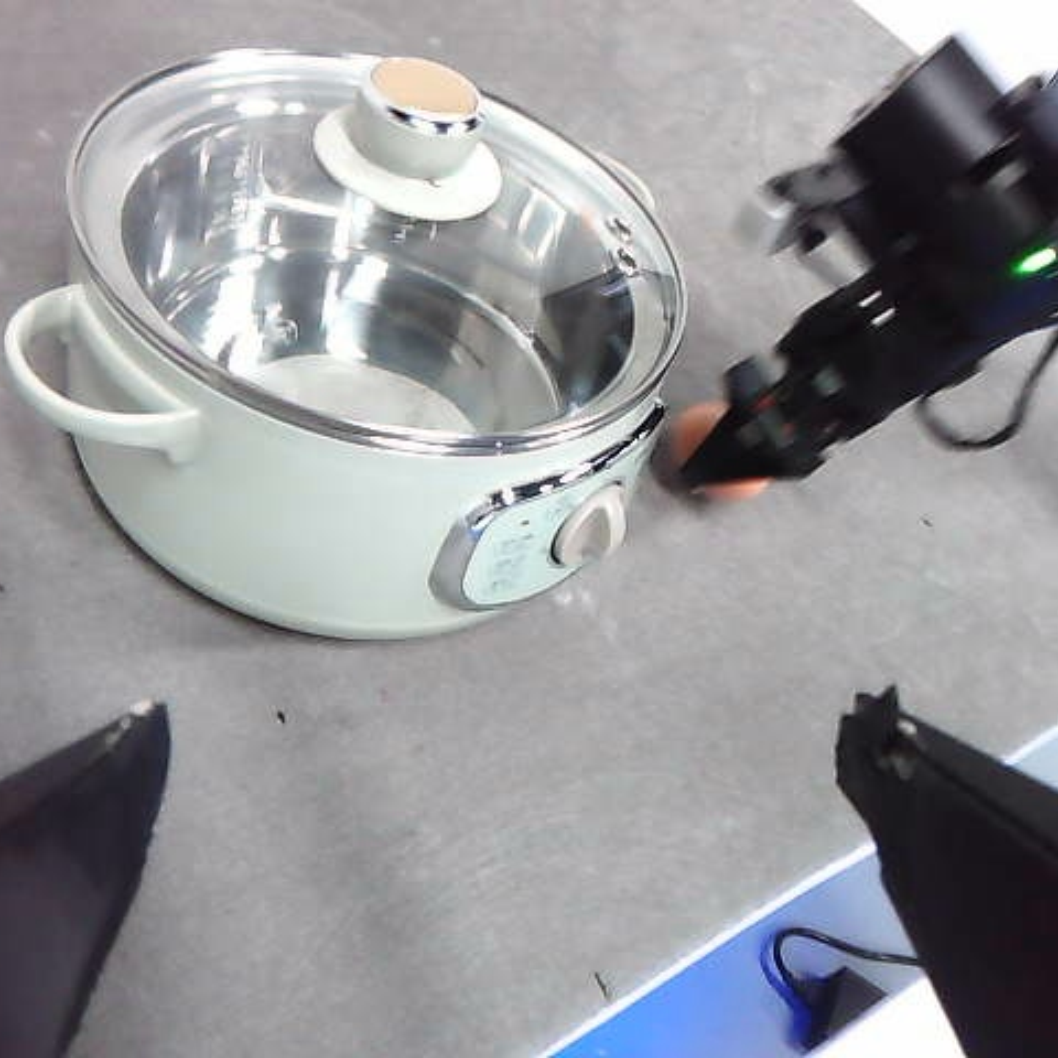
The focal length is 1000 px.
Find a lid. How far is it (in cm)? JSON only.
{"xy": [232, 243], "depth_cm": 45.0}
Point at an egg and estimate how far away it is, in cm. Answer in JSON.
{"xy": [691, 433], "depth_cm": 53.0}
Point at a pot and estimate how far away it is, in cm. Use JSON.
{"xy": [296, 516], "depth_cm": 35.0}
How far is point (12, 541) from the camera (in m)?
0.418
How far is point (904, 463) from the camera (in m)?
0.618
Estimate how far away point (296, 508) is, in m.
0.347
